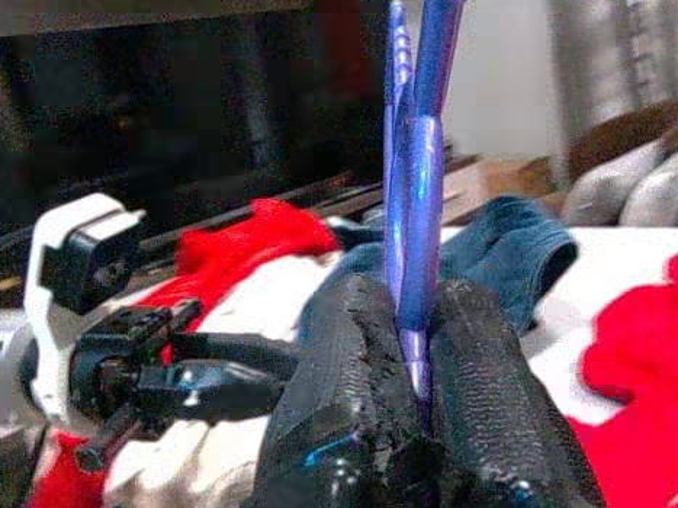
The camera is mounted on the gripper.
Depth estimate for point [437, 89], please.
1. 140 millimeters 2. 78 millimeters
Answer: 2
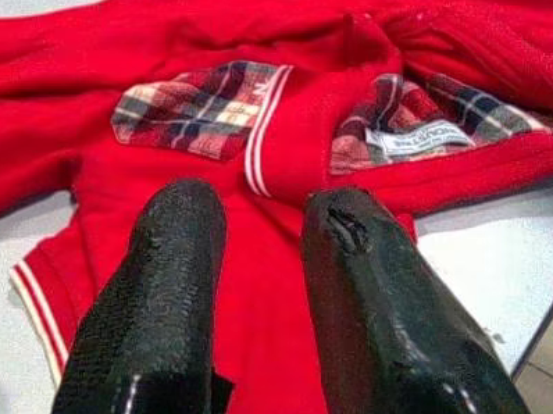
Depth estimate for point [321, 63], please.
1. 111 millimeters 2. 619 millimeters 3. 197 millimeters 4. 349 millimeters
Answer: 4
